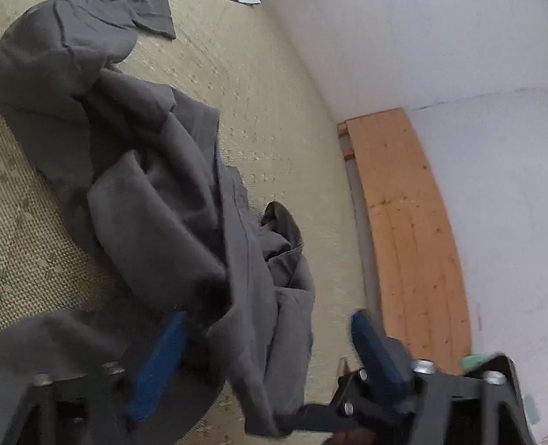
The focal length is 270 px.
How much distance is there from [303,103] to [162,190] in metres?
0.81

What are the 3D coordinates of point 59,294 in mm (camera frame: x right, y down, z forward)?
(-123, 39, 113)

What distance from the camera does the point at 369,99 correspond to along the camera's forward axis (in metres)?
1.39

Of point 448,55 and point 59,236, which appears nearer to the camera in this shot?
point 59,236

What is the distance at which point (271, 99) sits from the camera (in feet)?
1.80

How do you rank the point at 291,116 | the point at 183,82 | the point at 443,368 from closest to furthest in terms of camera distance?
the point at 183,82
the point at 291,116
the point at 443,368

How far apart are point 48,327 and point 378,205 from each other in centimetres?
133.1

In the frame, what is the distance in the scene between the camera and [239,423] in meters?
0.22

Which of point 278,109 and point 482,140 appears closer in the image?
point 278,109

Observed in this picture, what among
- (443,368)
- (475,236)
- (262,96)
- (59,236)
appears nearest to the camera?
(59,236)

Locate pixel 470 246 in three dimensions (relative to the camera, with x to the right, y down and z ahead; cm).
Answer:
(92.0, 9.1, 100.5)

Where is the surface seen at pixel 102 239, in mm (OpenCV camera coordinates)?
(-99, 8, 132)

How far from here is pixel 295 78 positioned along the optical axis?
86.1 centimetres

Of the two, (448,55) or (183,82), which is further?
(448,55)

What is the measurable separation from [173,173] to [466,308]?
1.22 meters

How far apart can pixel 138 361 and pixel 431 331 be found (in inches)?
46.85

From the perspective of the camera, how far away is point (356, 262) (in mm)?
1026

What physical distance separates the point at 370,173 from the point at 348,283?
75.0cm

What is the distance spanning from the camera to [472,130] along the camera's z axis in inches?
46.36

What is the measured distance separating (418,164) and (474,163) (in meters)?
0.34

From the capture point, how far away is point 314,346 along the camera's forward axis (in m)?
0.44

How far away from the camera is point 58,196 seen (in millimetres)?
123

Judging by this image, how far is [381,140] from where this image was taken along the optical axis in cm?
138.4
